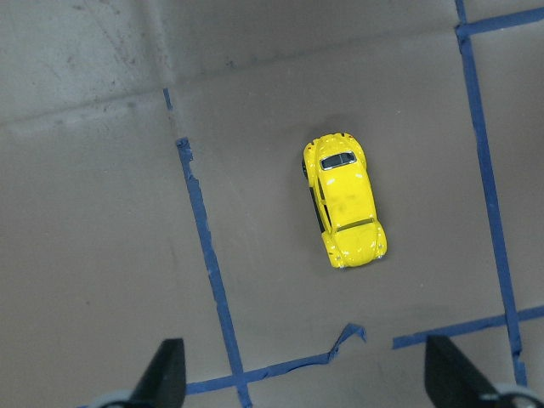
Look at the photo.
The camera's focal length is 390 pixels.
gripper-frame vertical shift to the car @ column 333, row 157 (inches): up: 3.2
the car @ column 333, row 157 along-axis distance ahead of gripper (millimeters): 143
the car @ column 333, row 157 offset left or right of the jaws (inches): right: 1.3
